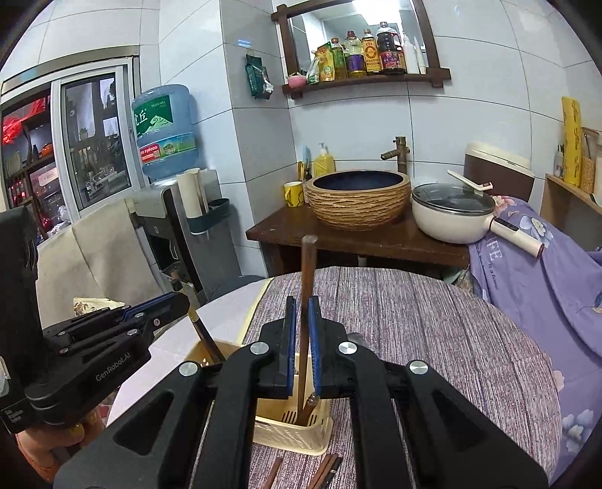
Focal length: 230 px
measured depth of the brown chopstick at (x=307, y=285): 5in
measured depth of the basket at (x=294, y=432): 6in
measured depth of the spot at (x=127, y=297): 34in
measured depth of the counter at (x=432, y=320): 14in
